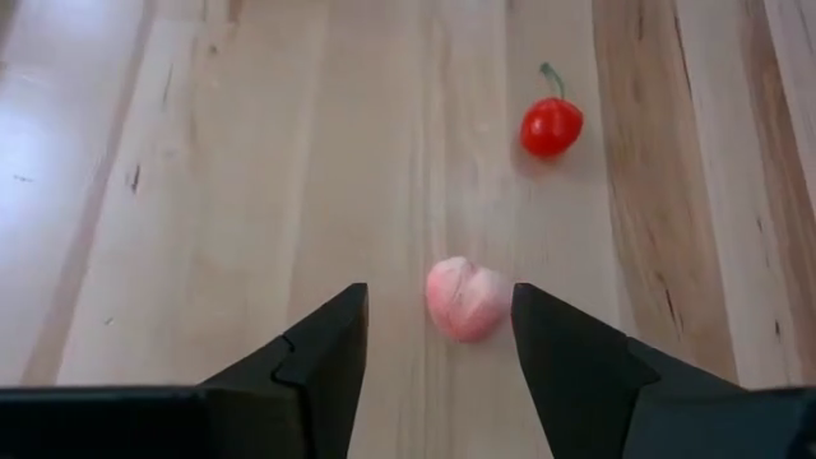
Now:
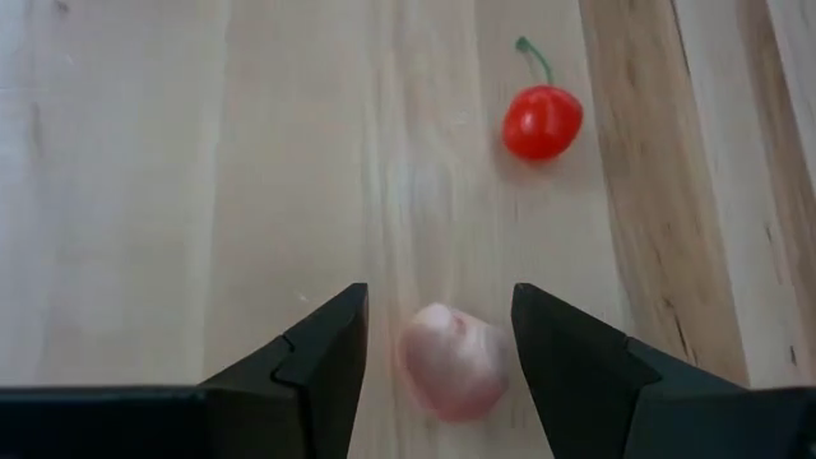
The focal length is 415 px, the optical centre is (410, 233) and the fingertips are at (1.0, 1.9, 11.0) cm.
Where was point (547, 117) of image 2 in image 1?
[553, 122]
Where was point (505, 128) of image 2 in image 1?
[521, 131]
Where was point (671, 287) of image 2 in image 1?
[663, 264]
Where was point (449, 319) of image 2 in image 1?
[464, 263]
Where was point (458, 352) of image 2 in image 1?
[469, 283]
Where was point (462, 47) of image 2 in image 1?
[494, 70]
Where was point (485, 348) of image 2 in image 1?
[490, 284]
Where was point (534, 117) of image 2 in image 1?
[543, 122]
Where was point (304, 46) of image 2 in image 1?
[373, 71]
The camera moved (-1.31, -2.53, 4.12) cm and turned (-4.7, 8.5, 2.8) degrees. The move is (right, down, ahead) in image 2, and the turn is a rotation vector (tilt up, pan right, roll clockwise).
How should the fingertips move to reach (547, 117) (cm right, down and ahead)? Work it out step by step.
In image 1: (553, 122)
Lens distortion: small
Corrected for the turn = (553, 122) rotated by (4.7, -8.5, -2.8) degrees = (484, 84)
Parallax in x = 484 - 547 = -63 px
Pixels from centre = 484 - 410 = 74 px
Depth = (focal length * move right - pixels from centre * move ahead) / parallax = (415 * (-1.31) - 74 * 4.12) / (-63) = (-543.65 - 304.88) / (-63) = -848.53 / (-63) = 13.5 cm
Right of the camera = (x - centre x) * depth / focal length = (547 - 410) * 13.5 / 415 = 4.5 cm
Down from the camera = (y - centre y) * depth / focal length = (117 - 233) * 13.5 / 415 = -3.8 cm
From the fingertips = (right, down, depth) - fingertips = (4.5, -3.8, 13.5) - (1.0, 1.9, 11.0) = (3.5, -5.7, 2.5) cm
Is that point where the fingertips would close? no
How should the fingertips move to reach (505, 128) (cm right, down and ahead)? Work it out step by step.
In image 1: (521, 131)
Lens distortion: small
Corrected for the turn = (521, 131) rotated by (4.7, -8.5, -2.8) degrees = (453, 94)
Parallax in x = 453 - 505 = -52 px
Pixels from centre = 453 - 410 = 43 px
Depth = (focal length * move right - pixels from centre * move ahead) / parallax = (415 * (-1.31) - 43 * 4.12) / (-52) = (-543.65 - 177.16) / (-52) = -720.81 / (-52) = 13.9 cm
Right of the camera = (x - centre x) * depth / focal length = (505 - 410) * 13.9 / 415 = 3.2 cm
Down from the camera = (y - centre y) * depth / focal length = (128 - 233) * 13.9 / 415 = -3.5 cm
From the fingertips = (right, down, depth) - fingertips = (3.2, -3.5, 13.9) - (1.0, 1.9, 11.0) = (2.2, -5.4, 2.9) cm
Is that point where the fingertips would close? no
